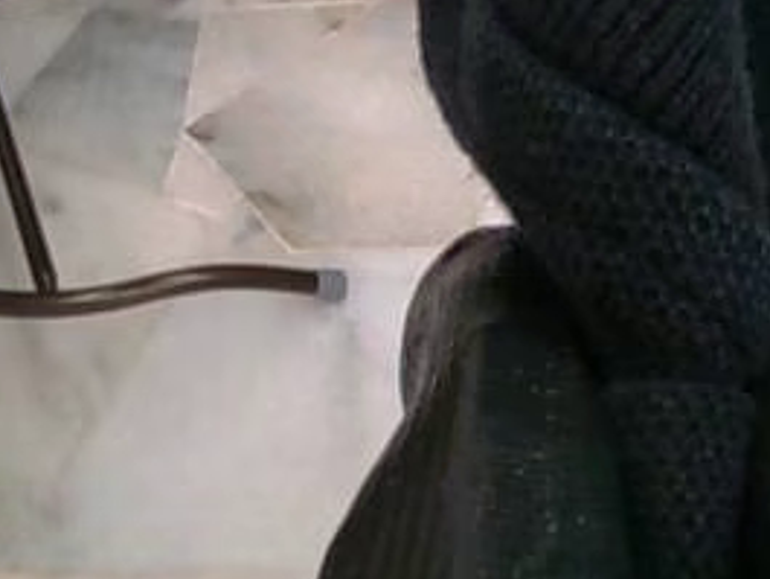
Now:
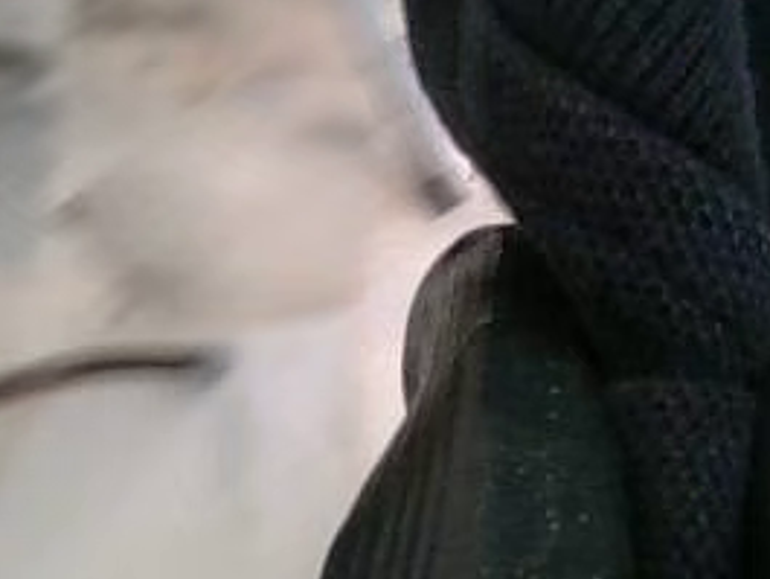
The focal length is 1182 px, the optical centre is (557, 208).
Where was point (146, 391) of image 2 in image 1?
[269, 306]
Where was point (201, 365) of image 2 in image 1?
[323, 286]
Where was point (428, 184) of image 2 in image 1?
hidden
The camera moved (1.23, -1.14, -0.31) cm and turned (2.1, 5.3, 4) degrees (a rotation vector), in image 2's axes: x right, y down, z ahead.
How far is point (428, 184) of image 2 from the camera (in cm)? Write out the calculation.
Same point in image 1: hidden, so can't triangulate
Depth by eye ≈ 104.0 cm
